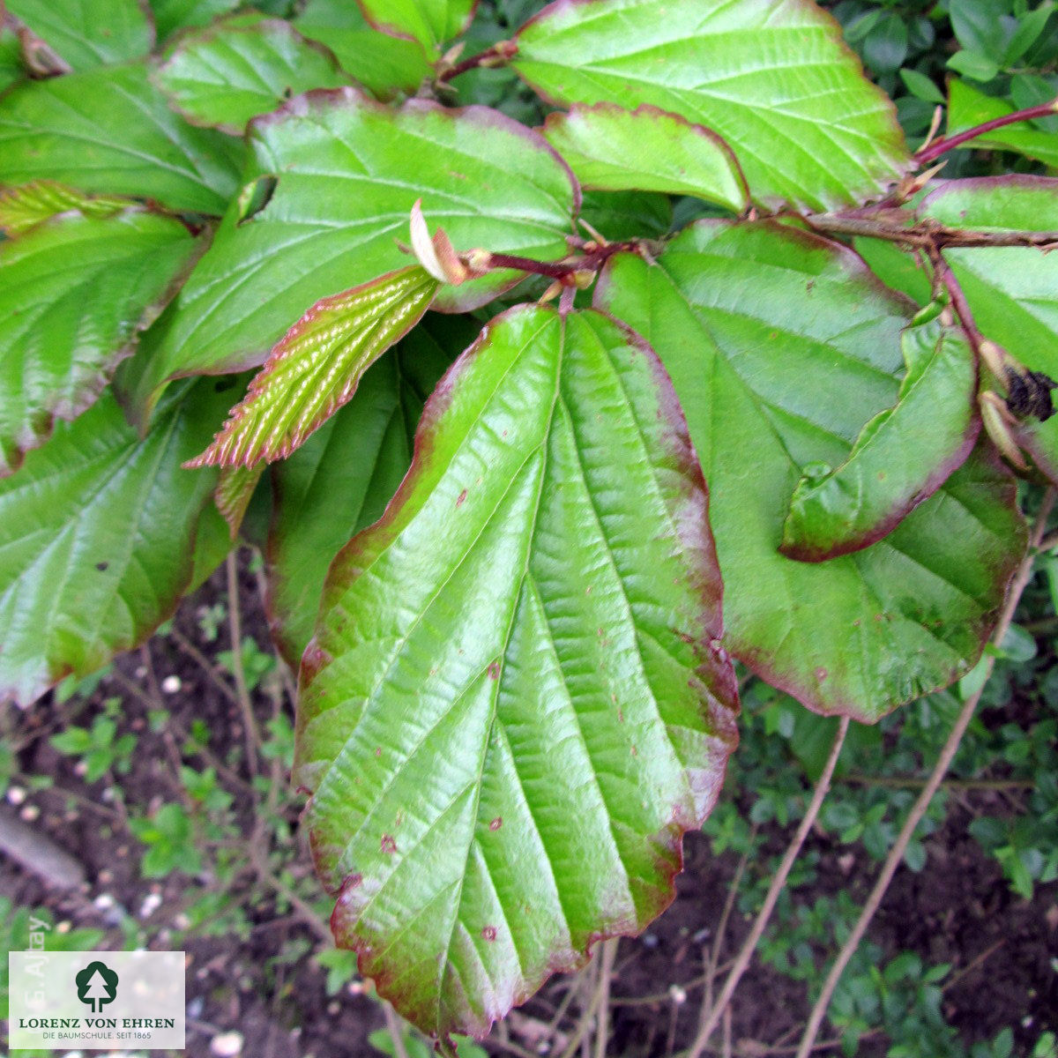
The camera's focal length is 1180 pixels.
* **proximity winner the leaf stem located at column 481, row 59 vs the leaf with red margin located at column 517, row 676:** The leaf with red margin
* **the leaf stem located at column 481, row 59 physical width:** 0.3 cm
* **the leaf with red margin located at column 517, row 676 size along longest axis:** 10.9 cm
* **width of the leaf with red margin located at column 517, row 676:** 6.4 cm
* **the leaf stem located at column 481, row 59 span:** 1.5 cm
